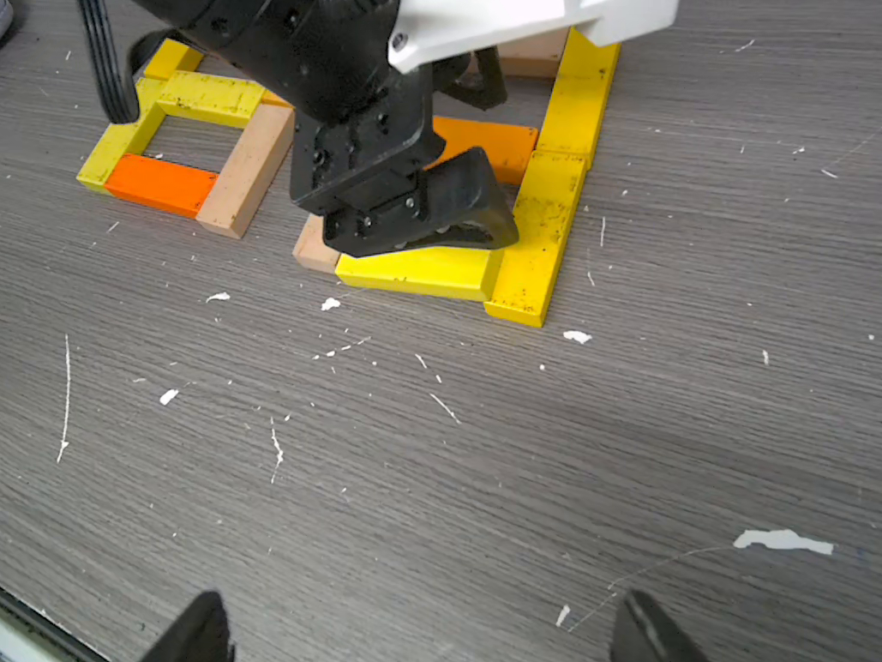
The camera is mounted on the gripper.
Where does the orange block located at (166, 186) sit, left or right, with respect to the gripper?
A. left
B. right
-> A
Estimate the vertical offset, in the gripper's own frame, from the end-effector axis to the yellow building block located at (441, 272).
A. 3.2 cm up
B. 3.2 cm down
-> B
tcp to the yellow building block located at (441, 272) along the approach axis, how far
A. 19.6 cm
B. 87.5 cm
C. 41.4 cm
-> A
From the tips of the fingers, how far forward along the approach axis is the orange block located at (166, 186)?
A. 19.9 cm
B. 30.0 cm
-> B
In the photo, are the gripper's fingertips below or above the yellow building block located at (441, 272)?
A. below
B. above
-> A
